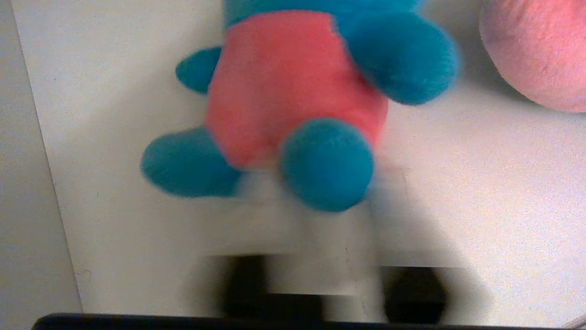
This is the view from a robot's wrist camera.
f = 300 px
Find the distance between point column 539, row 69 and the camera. 127 mm
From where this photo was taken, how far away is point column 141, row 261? 179 mm
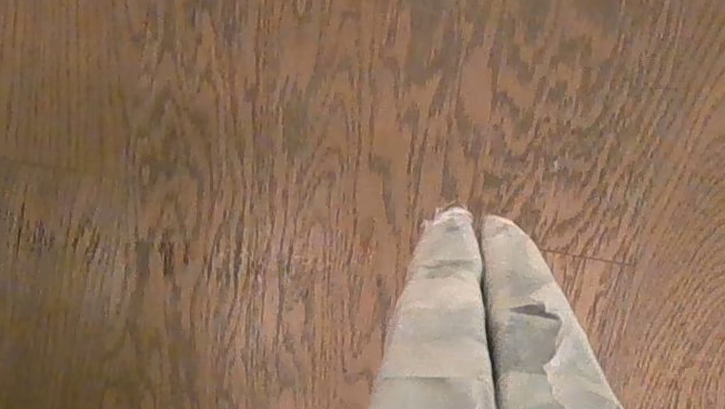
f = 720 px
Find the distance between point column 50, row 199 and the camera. 543 mm
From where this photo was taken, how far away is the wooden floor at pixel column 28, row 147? 543 mm
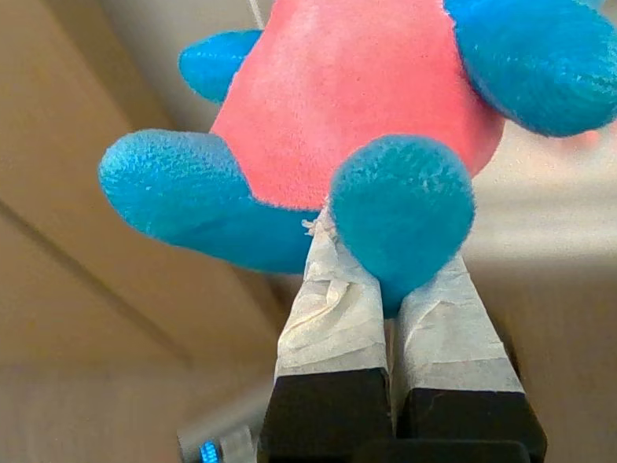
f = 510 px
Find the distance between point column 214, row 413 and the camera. 694 mm
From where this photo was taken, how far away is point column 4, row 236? 502 mm
